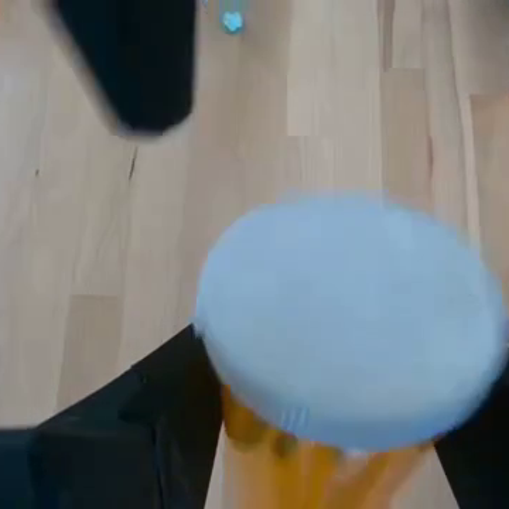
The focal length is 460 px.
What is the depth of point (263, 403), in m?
0.072
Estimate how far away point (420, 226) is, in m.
0.087
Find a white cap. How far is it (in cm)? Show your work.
Location: (352, 323)
Opposite edges: (200, 284), (505, 358)
Apparent size = √((505 - 200)² + (358 - 284)²) = 314 px
Physical size ≈ 5.3 cm
Distance = focal length × physical size / apparent size = 460 × 5.3 / 314 = 7.8 cm
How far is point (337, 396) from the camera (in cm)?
7.1
